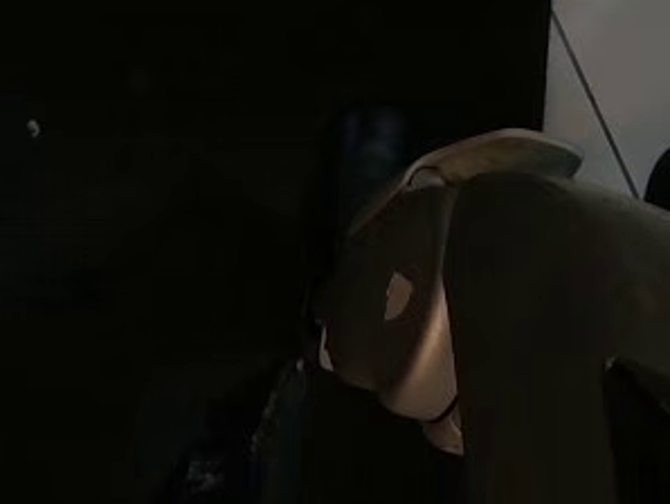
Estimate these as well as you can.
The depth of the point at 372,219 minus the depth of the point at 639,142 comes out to -277 mm.
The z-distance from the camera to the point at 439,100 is 630 mm.
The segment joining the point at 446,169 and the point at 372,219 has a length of 46 mm.
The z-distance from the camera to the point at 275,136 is 618 mm.
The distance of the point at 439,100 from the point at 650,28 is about 164 mm.
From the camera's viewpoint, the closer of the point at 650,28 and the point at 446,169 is the point at 446,169.
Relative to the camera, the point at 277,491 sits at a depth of 91 mm.
